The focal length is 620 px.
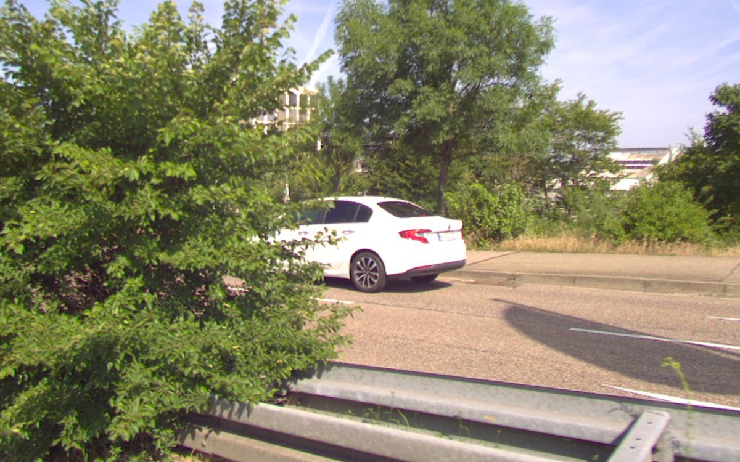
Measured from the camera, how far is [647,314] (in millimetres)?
7604

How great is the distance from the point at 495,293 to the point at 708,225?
5.99m

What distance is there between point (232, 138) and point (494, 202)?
11.6 metres

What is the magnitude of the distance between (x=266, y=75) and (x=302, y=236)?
1.05m

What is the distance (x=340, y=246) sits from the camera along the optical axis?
13.8 feet

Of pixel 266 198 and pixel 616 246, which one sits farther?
pixel 616 246

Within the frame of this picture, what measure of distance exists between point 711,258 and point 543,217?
460cm

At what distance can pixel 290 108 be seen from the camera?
160 inches

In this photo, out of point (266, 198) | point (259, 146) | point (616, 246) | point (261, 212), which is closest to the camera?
point (259, 146)

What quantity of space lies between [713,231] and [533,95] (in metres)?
4.62

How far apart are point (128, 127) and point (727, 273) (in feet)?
30.5

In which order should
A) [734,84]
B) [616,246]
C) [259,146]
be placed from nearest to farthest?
1. [259,146]
2. [616,246]
3. [734,84]

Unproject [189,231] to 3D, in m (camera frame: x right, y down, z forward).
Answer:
(-1.10, 0.01, 3.66)

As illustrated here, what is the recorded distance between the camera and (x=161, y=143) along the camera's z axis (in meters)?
3.54

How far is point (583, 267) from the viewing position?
1116 centimetres

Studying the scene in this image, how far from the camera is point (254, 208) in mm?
3779

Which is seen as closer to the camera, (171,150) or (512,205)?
(171,150)

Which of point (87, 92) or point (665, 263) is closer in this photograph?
point (87, 92)

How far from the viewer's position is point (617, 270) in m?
10.6

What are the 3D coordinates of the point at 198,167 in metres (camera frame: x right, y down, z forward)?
(-0.87, -0.31, 3.04)

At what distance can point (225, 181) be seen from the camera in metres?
3.32

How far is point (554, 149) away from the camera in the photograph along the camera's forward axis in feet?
50.1

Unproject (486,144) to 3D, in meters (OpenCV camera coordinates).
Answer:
(2.85, -2.10, 15.56)
